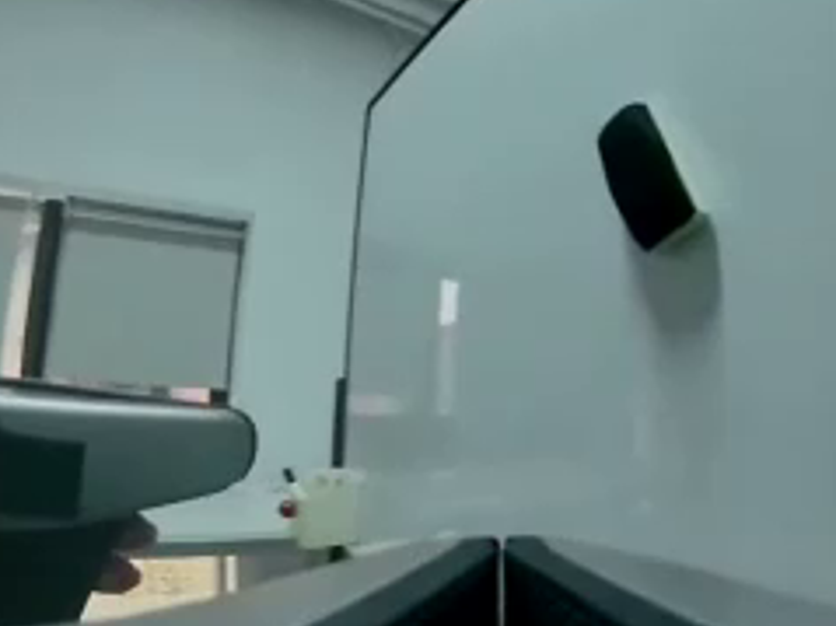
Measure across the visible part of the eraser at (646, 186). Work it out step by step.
True span ≈ 9.8 cm
Opposite edges: (613, 115), (671, 239)
Span in pixels = √((671 - 613)² + (239 - 115)²) = 137 px
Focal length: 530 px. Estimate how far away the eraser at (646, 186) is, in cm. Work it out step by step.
Distance = focal length × true span / span in pixels = 530 × 9.8 / 137 = 37.9 cm
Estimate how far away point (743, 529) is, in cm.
29.1
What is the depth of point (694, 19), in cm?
37.1
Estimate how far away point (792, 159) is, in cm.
29.7
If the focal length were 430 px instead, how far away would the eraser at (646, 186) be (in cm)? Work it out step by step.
Distance = focal length × true span / span in pixels = 430 × 9.8 / 137 = 30.8 cm
